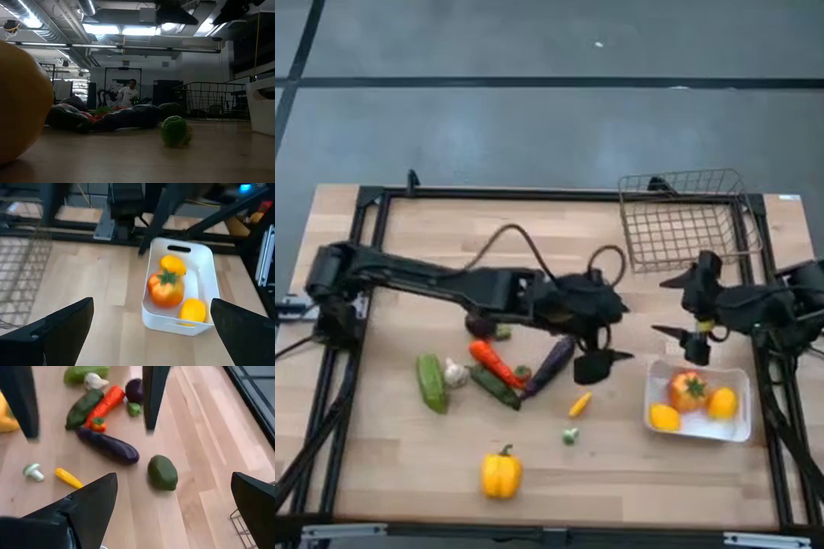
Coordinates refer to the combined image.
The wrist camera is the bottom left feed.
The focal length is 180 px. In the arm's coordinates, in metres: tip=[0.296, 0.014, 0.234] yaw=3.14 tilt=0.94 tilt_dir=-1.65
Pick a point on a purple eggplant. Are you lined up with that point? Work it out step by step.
Purple eggplant: at (107, 444)
Where the gripper would land if lowered straight down: (147, 536)
Gap right in the picture ≈ -0.088 m
Gap up in the picture ≈ 0.165 m
Picture right, in the arm's axes = (cos(yaw), sin(yaw)) = (cos(3.14), sin(3.14)) = (-1.000, 0.002)
Picture up, in the arm's axes = (-sin(yaw), cos(yaw)) = (-0.002, -1.000)
Move = gap right · picture right + gap up · picture up = -0.088 · (-1.000, 0.002) + 0.165 · (-0.002, -1.000) = (0.088, -0.165) m
Goal = tip + move = (0.296, 0.014) + (0.088, -0.165) = (0.384, -0.151) m
Length of the move = √(0.088² + (-0.165)²) = 0.187 m
Lined up (within 0.02 m)? 0.187 ≥ 0.02, so no
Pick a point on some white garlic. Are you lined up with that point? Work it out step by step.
White garlic: at (95, 379)
Where the gripper would land if lowered straight down: (147, 536)
Gap right in the picture ≈ -0.147 m
Gap up in the picture ≈ 0.356 m
Picture right, in the arm's axes = (cos(yaw), sin(yaw)) = (cos(3.14), sin(3.14)) = (-1.000, 0.002)
Picture up, in the arm's axes = (-sin(yaw), cos(yaw)) = (-0.002, -1.000)
Move = gap right · picture right + gap up · picture up = -0.147 · (-1.000, 0.002) + 0.356 · (-0.002, -1.000) = (0.146, -0.356) m
Goal = tip + move = (0.296, 0.014) + (0.146, -0.356) = (0.442, -0.342) m
Length of the move = √(0.146² + (-0.356)²) = 0.385 m
Lined up (within 0.02 m)? 0.385 ≥ 0.02, so no
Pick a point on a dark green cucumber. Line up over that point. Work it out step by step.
Dark green cucumber: at (84, 408)
Where the gripper would land if lowered straight down: (147, 536)
Gap right in the picture ≈ -0.157 m
Gap up in the picture ≈ 0.267 m
Picture right, in the arm's axes = (cos(yaw), sin(yaw)) = (cos(3.14), sin(3.14)) = (-1.000, 0.002)
Picture up, in the arm's axes = (-sin(yaw), cos(yaw)) = (-0.002, -1.000)
Move = gap right · picture right + gap up · picture up = -0.157 · (-1.000, 0.002) + 0.267 · (-0.002, -1.000) = (0.156, -0.267) m
Goal = tip + move = (0.296, 0.014) + (0.156, -0.267) = (0.452, -0.253) m
Length of the move = √(0.156² + (-0.267)²) = 0.309 m
Lined up already (within 0.02 m)? 0.309 ≥ 0.02, so no
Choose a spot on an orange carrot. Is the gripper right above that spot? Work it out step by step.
Orange carrot: at (104, 404)
Where the gripper would land if lowered straight down: (147, 536)
Gap right in the picture ≈ -0.114 m
Gap up in the picture ≈ 0.285 m
Picture right, in the arm's axes = (cos(yaw), sin(yaw)) = (cos(3.14), sin(3.14)) = (-1.000, 0.002)
Picture up, in the arm's axes = (-sin(yaw), cos(yaw)) = (-0.002, -1.000)
Move = gap right · picture right + gap up · picture up = -0.114 · (-1.000, 0.002) + 0.285 · (-0.002, -1.000) = (0.113, -0.285) m
Goal = tip + move = (0.296, 0.014) + (0.113, -0.285) = (0.409, -0.271) m
Length of the move = √(0.113² + (-0.285)²) = 0.307 m
Lined up (within 0.02 m)? 0.307 ≥ 0.02, so no
